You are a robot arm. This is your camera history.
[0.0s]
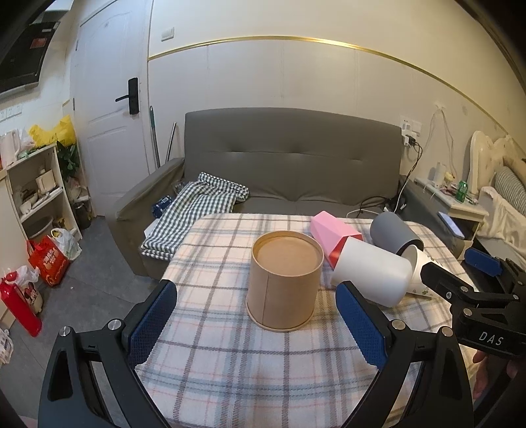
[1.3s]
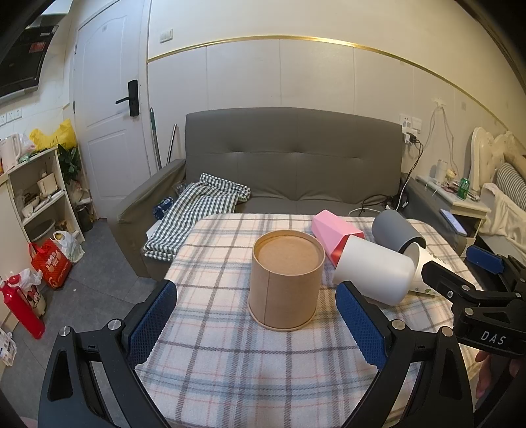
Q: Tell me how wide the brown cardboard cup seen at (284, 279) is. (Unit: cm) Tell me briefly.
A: Something like 7.2 centimeters.
